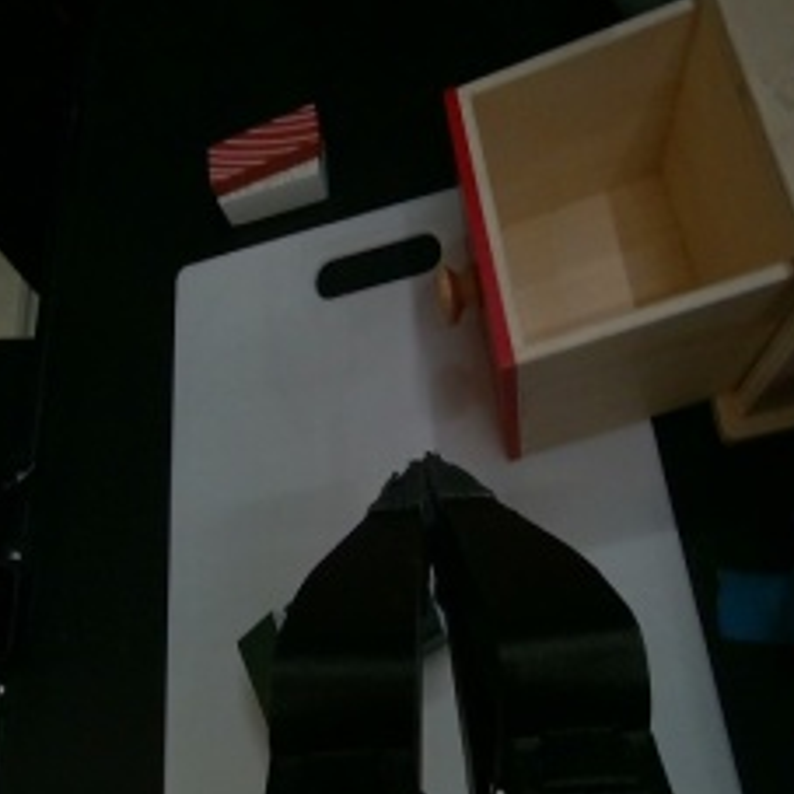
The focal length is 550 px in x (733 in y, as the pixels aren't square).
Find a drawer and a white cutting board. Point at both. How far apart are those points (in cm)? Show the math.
Drawer: at (634, 232), depth ≈ 31.8 cm
White cutting board: at (295, 407), depth ≈ 33.7 cm
Difference in the image plane ≈ 21.4 cm
Depth difference = 33.7 − 31.8 = 1.9 cm
Straight-line distance = √(difference in the image plane² + depth difference²) = √(21.4² + 1.9²) = 21.5 cm
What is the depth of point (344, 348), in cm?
34.2
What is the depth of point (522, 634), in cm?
7.4
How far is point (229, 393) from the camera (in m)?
0.349
